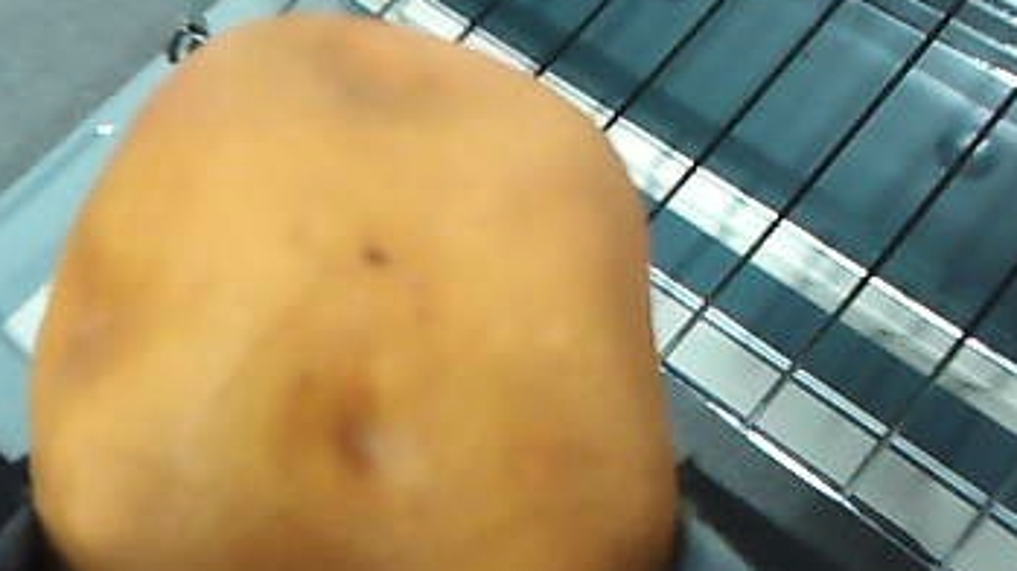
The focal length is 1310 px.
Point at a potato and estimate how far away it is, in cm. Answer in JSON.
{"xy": [356, 476], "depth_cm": 9.7}
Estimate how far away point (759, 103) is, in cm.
36.2
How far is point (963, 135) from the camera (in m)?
0.345
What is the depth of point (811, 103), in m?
0.358
